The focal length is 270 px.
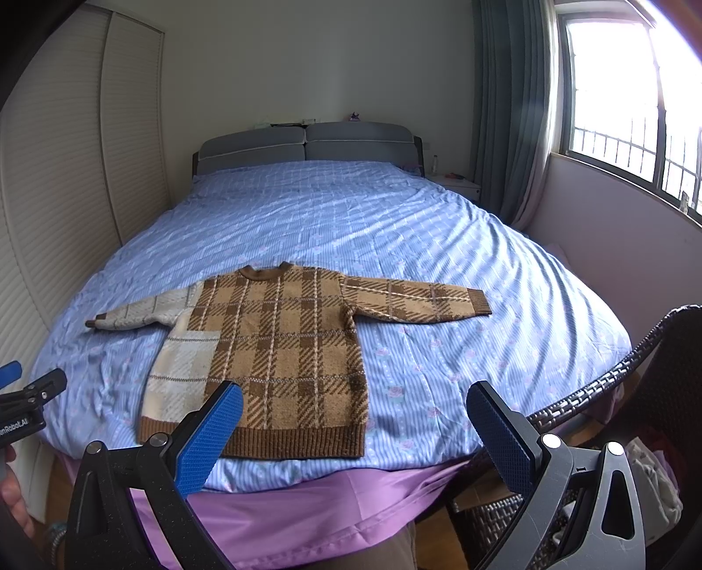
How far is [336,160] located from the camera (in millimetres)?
1872

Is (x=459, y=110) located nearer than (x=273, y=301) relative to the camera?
No

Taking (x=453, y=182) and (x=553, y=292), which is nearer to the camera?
(x=553, y=292)

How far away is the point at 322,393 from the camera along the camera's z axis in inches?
15.58

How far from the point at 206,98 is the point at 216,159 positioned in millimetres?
719

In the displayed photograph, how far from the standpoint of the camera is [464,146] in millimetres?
2206

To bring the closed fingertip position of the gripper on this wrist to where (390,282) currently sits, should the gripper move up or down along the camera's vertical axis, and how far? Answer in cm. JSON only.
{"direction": "up", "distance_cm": 8.1}

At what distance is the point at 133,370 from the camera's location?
15.26 inches

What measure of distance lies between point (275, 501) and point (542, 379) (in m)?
0.498

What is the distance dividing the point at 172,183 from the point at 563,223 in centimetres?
328.4

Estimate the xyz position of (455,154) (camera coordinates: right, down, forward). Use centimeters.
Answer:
(98.9, -145.8, 225.8)

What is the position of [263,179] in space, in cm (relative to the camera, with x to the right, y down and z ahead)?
(-57.9, -76.4, 150.9)

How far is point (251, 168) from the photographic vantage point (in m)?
1.727

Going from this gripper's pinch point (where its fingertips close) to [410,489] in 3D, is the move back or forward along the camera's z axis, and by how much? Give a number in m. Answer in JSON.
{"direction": "forward", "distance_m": 0.162}

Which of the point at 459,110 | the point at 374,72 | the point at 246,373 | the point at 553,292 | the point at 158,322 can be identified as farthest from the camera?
the point at 459,110

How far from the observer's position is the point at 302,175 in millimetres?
1515

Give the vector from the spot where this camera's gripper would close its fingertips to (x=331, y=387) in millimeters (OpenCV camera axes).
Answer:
(-37, 96, 274)

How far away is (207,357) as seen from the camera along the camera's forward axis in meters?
0.437

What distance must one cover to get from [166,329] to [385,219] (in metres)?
0.781

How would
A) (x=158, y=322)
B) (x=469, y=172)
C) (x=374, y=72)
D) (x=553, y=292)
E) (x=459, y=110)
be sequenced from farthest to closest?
(x=469, y=172), (x=459, y=110), (x=374, y=72), (x=553, y=292), (x=158, y=322)

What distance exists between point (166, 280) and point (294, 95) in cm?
209.6

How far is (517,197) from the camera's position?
1663 mm

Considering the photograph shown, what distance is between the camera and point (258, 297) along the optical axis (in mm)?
568

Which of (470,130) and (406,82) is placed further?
(470,130)

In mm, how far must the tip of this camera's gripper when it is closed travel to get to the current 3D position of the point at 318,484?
254

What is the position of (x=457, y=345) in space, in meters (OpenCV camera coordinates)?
(0.194, 0.083, 0.485)

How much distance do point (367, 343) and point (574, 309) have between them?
0.567 meters
